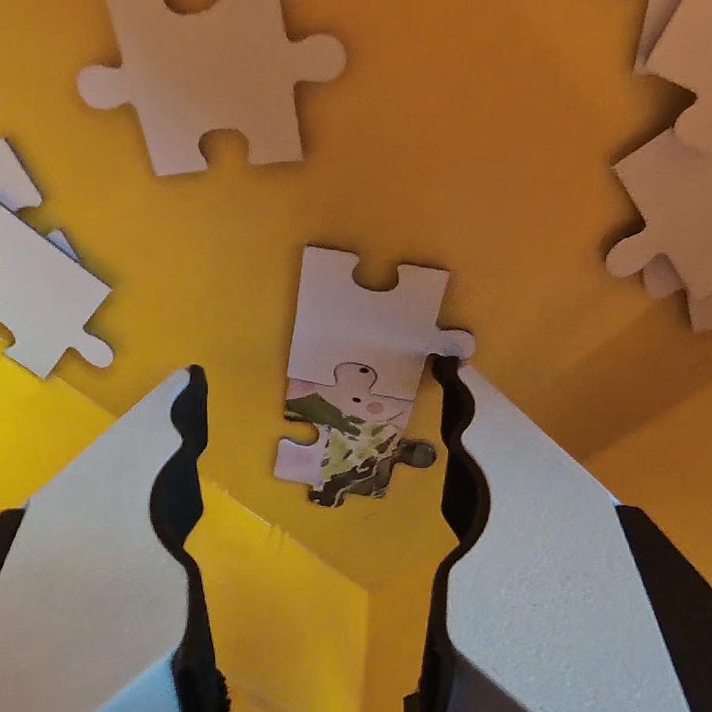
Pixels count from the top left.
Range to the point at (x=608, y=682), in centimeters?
Around 6.6 centimeters.
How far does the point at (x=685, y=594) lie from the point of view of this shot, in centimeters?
Around 7.7 centimeters.
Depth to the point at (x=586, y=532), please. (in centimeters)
Around 8.6 centimeters.
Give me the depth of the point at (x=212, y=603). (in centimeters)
Around 15.4 centimeters.
